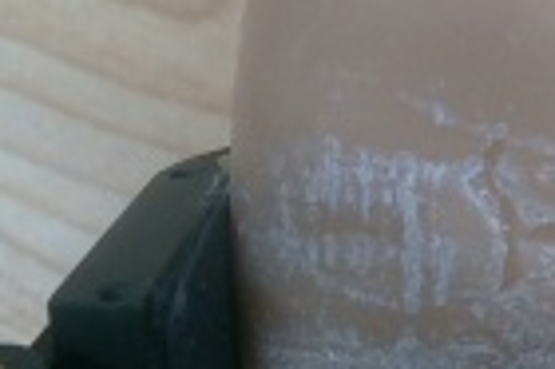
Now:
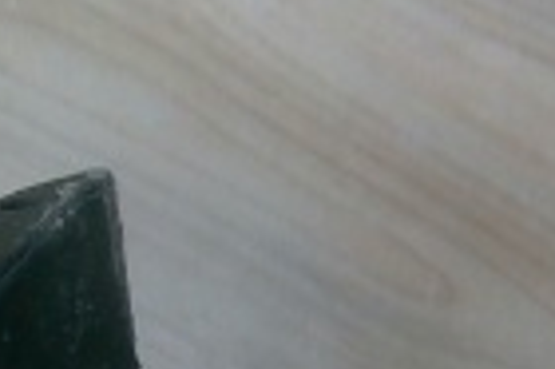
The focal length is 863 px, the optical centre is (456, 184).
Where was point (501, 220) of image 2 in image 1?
out of view
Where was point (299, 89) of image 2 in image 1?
out of view
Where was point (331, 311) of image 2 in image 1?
out of view
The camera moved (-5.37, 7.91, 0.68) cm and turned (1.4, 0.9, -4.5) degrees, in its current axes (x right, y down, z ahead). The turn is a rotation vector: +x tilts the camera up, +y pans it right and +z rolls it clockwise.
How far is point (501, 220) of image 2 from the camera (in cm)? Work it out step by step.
Match in image 1: out of view, so can't triangulate
Depth by eye ~ 16.8 cm
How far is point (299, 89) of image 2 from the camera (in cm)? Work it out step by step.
Match in image 1: out of view, so can't triangulate
Depth by eye ~ 16.2 cm
